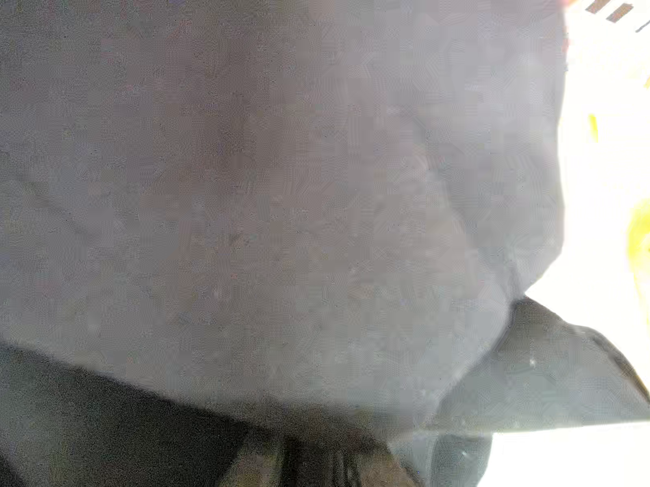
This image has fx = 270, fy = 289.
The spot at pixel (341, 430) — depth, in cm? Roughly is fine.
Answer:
~7 cm.
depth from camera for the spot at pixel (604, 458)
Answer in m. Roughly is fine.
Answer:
~0.18 m.
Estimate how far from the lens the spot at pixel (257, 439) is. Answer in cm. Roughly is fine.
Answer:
~7 cm.
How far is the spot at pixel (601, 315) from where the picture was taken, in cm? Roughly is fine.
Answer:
~21 cm.
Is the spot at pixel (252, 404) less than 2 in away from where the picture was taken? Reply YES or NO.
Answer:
NO.
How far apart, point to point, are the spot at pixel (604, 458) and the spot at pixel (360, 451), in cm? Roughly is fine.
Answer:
~22 cm.
